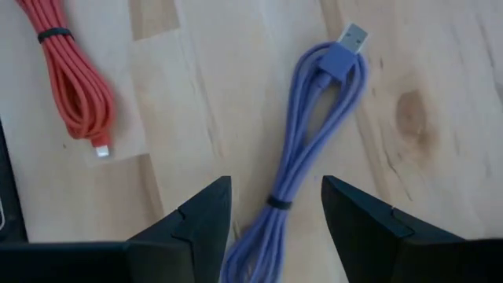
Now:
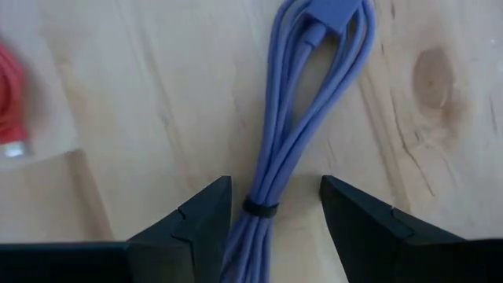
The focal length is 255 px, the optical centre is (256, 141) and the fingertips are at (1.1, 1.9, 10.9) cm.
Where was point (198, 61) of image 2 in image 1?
[238, 91]
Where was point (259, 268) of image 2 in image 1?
[275, 255]
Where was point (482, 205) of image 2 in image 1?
[450, 211]
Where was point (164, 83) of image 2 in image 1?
[212, 106]
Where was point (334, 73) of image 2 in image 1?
[336, 107]
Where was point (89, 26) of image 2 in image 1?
[161, 65]
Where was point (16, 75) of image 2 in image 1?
[111, 99]
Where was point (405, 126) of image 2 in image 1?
[389, 148]
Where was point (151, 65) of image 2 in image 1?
[203, 93]
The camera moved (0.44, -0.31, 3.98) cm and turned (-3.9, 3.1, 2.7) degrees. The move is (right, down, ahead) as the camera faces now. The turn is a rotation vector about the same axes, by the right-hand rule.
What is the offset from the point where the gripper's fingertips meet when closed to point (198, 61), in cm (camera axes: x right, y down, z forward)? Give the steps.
Same point in image 1: (238, 91)
Lens distortion: small
Without the rotation = (238, 91) rotated by (3.9, -3.1, -2.7) degrees = (221, 74)
Parallax in x = 221 − 198 = 23 px
Pixels from centre = 221 − 256 = -35 px
Depth = (focal length × move right − pixels from centre × move ahead) ÷ parallax = (255 × 0.44 − (-35) × 3.98) ÷ 23 = (112.2 − (-139.3)) ÷ 23 = 251.5 ÷ 23 = 10.9 cm
Right of the camera = (x − centre x) × depth ÷ focal length = (198 − 256) × 10.9 ÷ 255 = -2.5 cm
Down from the camera = (y − centre y) × depth ÷ focal length = (61 − 141) × 10.9 ÷ 255 = -3.4 cm
From the fingertips = (right, down, depth) − fingertips = (-2.5, -3.4, 10.9) − (1.1, 1.9, 10.9) = (-3.6, -5.3, 0.0) cm
Between the fingers? no
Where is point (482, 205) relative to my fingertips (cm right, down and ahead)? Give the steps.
Same point in image 1: (450, 211)
Lens distortion: small
Without the rotation = (450, 211) rotated by (3.9, -3.1, -2.7) degrees = (429, 182)
Parallax in x = 429 − 482 = -53 px
Pixels from centre = 429 − 256 = 173 px
Depth = (focal length × move right − pixels from centre × move ahead) ÷ parallax = (255 × 0.44 − 173 × 3.98) ÷ (-53) = (112.2 − 688.54) ÷ (-53) = -576.34 ÷ (-53) = 10.9 cm
Right of the camera ≈ 9.8 cm
Down from the camera ≈ 2.8 cm
From the fingertips = (right, down, depth) − fingertips = (9.8, 2.8, 10.9) − (1.1, 1.9, 10.9) = (8.7, 0.9, 0.0) cm
Between the fingers? no
